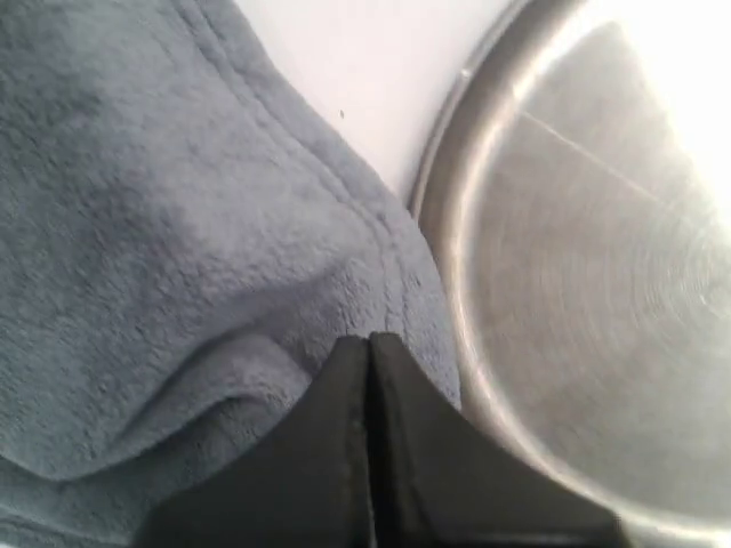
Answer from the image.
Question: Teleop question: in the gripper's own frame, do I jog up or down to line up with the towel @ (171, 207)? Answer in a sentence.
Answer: In the gripper frame, the vertical direction toward the towel @ (171, 207) is up.

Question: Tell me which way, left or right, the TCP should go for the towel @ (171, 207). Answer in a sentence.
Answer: With the gripper as reference, the towel @ (171, 207) sits to the left.

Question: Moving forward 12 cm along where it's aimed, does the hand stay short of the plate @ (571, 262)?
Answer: Nope.

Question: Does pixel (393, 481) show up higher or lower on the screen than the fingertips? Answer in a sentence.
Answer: Pixel (393, 481) is lower in the image.

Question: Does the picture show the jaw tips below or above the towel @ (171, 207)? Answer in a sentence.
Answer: The jaw tips appear below the towel @ (171, 207) in the picture.

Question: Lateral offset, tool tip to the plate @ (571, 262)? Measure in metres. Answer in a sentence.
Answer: To line the gripper up with the plate @ (571, 262), it needs to move 0.076 m right.

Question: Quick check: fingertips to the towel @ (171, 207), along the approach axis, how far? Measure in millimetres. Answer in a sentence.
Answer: Ignoring sideways offset, the towel @ (171, 207) is ahead of the fingertips along the gripper's pointing direction by 32 mm.

